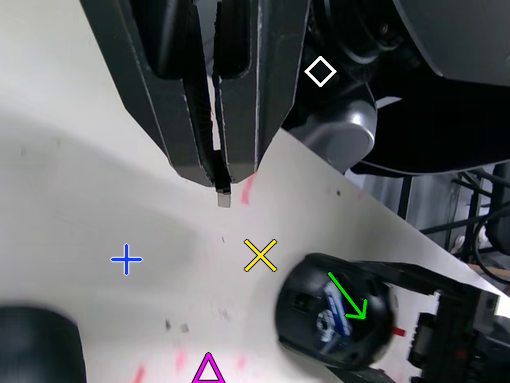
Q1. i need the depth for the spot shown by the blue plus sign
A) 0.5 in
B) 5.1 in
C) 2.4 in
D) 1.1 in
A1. B)

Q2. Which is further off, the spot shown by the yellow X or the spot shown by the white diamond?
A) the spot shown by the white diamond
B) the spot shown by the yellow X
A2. A)

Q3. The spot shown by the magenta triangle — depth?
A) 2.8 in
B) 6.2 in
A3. B)

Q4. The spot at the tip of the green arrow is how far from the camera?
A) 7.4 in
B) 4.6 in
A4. A)

